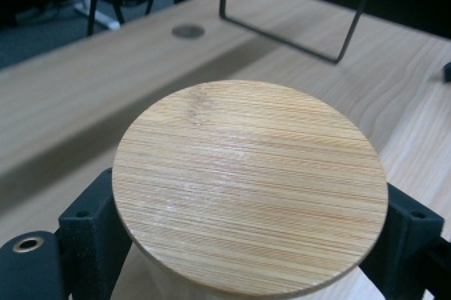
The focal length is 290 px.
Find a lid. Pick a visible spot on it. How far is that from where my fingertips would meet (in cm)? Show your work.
Where the fingertips would meet: at (232, 179), depth ~ 11.4 cm
Lid: at (248, 182), depth ~ 7.6 cm
Ahead = object depth - fingertip depth = 7.6 - 11.4 = -3.8 cm
Right of the fingertips ~ 0.1 cm
Down from the fingertips ~ -0.2 cm
Straight-line distance = sqrt(ahead**2 + right**2 + down**2) = sqrt((-3.8)**2 + 0.1**2 + (-0.2)**2) = 3.8 cm
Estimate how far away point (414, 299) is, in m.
0.08
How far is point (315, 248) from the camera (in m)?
0.06
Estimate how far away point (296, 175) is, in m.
0.08
